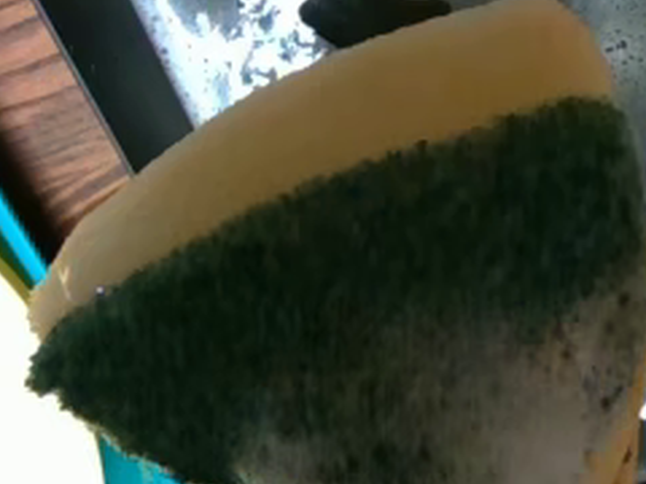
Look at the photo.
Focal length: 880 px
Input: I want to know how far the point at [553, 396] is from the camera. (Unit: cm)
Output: 7.3
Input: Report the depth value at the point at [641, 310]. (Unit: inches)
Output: 3.1
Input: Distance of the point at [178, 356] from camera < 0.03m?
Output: no
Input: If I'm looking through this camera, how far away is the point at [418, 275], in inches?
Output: 2.8
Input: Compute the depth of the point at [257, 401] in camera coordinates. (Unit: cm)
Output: 7.4
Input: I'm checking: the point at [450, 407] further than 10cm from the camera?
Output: no
